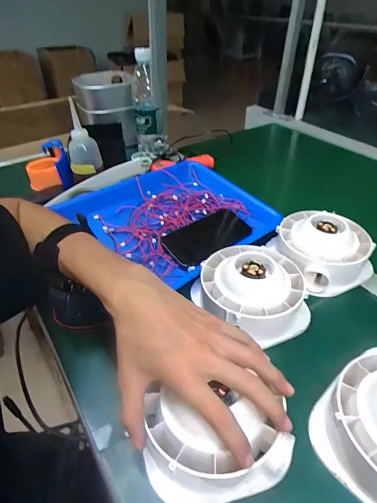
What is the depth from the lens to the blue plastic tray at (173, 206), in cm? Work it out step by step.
Opposite edges: (48, 206), (281, 219)
Physical span across the line of sight: about 40.1 cm
Span in the image = sqrt((281 - 48)^2 + (219 - 206)^2) = 233 px
Focal length: about 330 px
Depth = focal length * physical span / span in the image = 330 * 40.1 / 233 = 56.8 cm
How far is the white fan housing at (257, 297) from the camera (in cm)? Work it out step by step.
Opposite edges: (206, 259), (308, 326)
Physical span across the line of sight: about 15.6 cm
Span in the image = sqrt((308 - 206)^2 + (326 - 259)^2) = 122 px
Depth = focal length * physical span / span in the image = 330 * 15.6 / 122 = 42.2 cm
